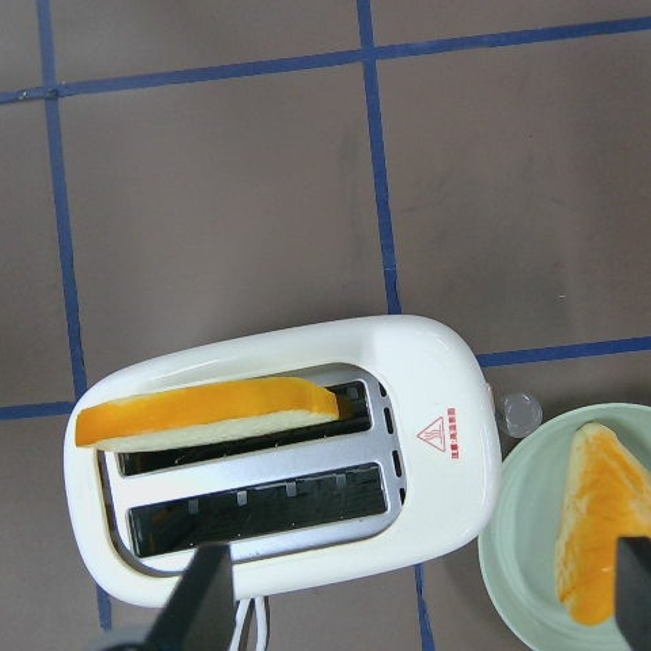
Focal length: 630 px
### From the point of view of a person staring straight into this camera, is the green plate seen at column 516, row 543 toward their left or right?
Left.

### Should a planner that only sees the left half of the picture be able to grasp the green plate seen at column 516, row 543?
No.

